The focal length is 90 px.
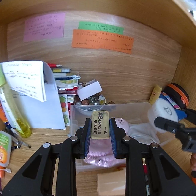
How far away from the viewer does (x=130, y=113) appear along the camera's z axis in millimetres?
303

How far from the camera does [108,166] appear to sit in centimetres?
11.7

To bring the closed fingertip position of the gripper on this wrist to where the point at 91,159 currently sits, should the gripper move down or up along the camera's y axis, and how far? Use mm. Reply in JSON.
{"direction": "down", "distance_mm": 63}

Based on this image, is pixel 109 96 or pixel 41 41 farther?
pixel 109 96

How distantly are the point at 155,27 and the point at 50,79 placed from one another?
15.59 inches

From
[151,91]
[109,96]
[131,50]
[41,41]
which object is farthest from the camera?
[151,91]

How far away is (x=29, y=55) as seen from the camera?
22.5 centimetres

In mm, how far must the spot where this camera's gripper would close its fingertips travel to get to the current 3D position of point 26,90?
145

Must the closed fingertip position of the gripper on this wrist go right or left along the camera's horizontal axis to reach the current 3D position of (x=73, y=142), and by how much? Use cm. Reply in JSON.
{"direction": "left", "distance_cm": 2.6}

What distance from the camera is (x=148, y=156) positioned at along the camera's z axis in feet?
0.196

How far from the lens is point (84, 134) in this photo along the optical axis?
0.087 m

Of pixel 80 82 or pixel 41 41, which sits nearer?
pixel 41 41

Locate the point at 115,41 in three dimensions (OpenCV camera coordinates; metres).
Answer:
(0.057, -0.186, 0.263)

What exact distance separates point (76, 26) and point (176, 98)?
0.495 m

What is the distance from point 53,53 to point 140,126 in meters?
0.342

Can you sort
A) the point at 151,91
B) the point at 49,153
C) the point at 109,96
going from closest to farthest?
the point at 49,153 < the point at 109,96 < the point at 151,91

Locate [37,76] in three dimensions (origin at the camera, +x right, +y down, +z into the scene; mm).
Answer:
(-91, -32, 115)

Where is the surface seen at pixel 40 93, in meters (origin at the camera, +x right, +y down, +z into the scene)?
(-0.093, -0.007, 0.130)

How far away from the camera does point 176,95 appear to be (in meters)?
0.320

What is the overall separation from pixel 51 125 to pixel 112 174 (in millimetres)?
210

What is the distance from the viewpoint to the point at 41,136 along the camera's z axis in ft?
0.732

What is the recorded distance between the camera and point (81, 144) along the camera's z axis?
0.074 meters

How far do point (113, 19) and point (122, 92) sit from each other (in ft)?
0.962

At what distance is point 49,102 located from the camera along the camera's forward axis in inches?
7.81

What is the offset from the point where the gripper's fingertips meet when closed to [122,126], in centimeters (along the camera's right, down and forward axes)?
(6.1, 4.4, 10.8)

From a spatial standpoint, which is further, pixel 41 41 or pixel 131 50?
pixel 131 50

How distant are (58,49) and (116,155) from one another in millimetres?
304
